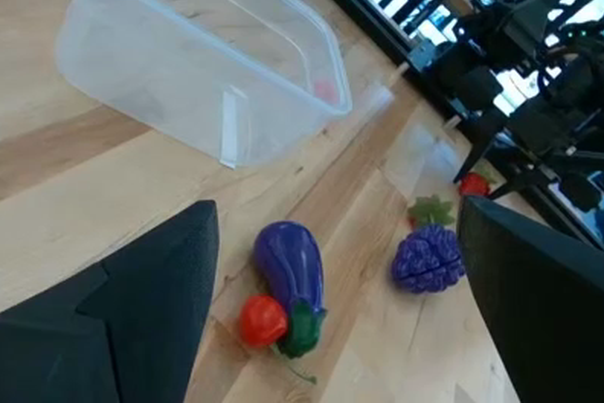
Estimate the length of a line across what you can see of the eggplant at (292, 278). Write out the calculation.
True size ≈ 7.0 cm
Edge pixels: (277, 223), (312, 348)
Size in the image = √((312 - 277)² + (348 - 223)²) = 130 px
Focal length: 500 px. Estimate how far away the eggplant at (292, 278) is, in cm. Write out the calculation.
Distance = focal length · true size / size in the image = 500 · 7.0 / 130 = 26.9 cm
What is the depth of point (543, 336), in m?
0.076
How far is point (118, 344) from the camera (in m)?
0.061
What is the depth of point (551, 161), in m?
0.521
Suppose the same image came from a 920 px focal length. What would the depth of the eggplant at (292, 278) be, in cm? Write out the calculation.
Distance = focal length · true size / size in the image = 920 · 7.0 / 130 = 49.5 cm
